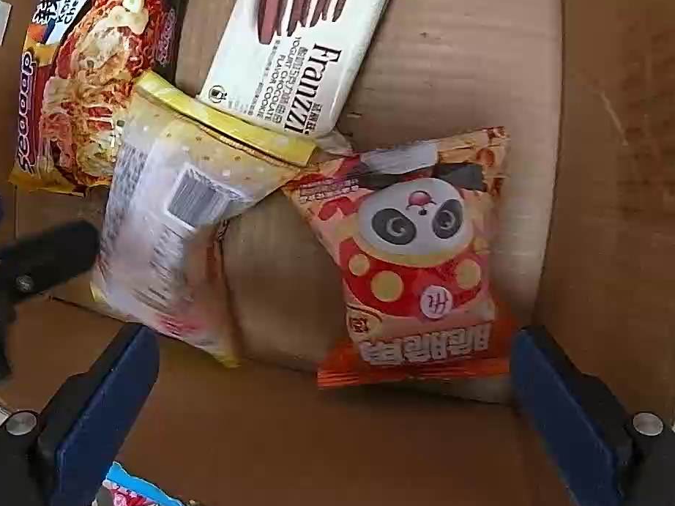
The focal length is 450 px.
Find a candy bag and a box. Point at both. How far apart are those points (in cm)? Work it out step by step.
Candy bag: pixel (402, 217), depth ≈ 16.4 cm
Box: pixel (548, 9), depth ≈ 17.6 cm
Difference in the image plane ≈ 11.8 cm
Depth difference = 17.6 − 16.4 = 1.2 cm
Total distance = √(difference in the image plane² + depth difference²) = √(11.8² + 1.2²) = 11.9 cm
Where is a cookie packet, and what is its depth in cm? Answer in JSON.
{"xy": [190, 165], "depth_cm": 17.9}
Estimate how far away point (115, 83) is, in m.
0.200
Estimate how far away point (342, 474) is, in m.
0.132
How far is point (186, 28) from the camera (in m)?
0.229
